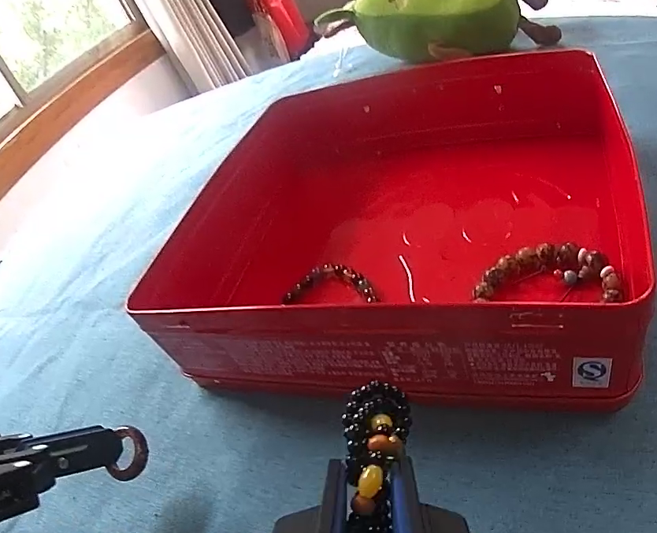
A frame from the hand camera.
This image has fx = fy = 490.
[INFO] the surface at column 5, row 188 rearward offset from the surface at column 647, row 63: 0.979 metres.
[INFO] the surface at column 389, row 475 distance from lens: 0.106 metres.
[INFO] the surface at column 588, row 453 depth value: 0.166 metres.
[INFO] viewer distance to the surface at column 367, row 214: 0.340 metres.
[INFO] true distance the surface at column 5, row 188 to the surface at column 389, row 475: 1.690 metres.
